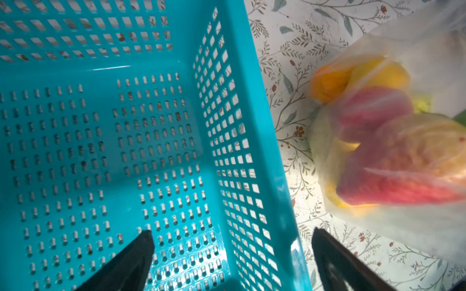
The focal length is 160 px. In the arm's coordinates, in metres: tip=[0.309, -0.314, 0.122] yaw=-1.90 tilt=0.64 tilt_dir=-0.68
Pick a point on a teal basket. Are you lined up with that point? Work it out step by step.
Teal basket: at (138, 143)
Spot straight below the gripper: (209, 203)
Offset right in the image ≈ -0.079 m
Offset up in the image ≈ 0.064 m
Image right, in the arm's axes = (cos(yaw), sin(yaw)) = (cos(-1.90), sin(-1.90)) = (-0.323, -0.946)
Image up, in the arm's axes = (-sin(yaw), cos(yaw)) = (0.946, -0.323)
Move = offset right · image right + offset up · image up = -0.079 · (-0.323, -0.946) + 0.064 · (0.946, -0.323) = (0.086, 0.054) m
Goal = tip + move = (0.309, -0.314) + (0.086, 0.054) = (0.395, -0.260) m
Length of the move = √(0.086² + 0.054²) = 0.102 m
Lined up (within 0.02 m)? 0.102 ≥ 0.02, so no
